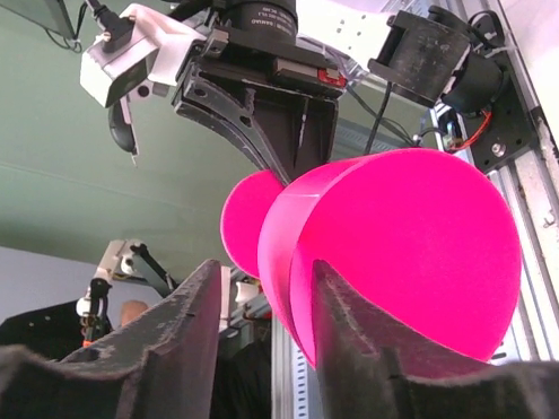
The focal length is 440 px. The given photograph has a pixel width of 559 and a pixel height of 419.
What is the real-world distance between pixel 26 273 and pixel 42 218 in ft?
0.799

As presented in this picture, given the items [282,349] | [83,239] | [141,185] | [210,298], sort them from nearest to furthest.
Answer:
[210,298]
[282,349]
[141,185]
[83,239]

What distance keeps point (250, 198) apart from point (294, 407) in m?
0.547

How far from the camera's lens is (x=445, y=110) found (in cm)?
57.5

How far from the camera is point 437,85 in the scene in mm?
441

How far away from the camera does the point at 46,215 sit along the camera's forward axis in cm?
175.9

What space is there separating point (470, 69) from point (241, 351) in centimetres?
84.3

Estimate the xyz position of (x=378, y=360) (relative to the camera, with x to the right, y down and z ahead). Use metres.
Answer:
(0.015, 0.023, 0.068)

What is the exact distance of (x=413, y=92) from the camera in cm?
44.3

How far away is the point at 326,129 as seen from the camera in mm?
301

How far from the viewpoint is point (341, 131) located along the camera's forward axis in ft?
3.002

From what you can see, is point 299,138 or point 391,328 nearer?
point 391,328

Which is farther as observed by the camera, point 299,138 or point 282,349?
point 282,349

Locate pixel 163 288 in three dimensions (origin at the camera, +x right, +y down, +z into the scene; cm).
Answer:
(-28.2, 19.2, 105.9)

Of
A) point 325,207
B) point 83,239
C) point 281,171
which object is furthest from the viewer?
point 83,239

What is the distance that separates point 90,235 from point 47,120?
0.611 meters

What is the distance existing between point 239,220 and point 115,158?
4.682ft

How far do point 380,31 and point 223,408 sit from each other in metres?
0.911

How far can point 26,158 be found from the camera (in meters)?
1.541

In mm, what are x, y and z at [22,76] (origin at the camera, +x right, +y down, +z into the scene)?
(-780, -403, 1313)

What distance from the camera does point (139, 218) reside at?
183.8 centimetres

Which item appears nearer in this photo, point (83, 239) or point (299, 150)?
point (299, 150)

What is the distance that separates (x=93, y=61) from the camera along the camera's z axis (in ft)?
0.811
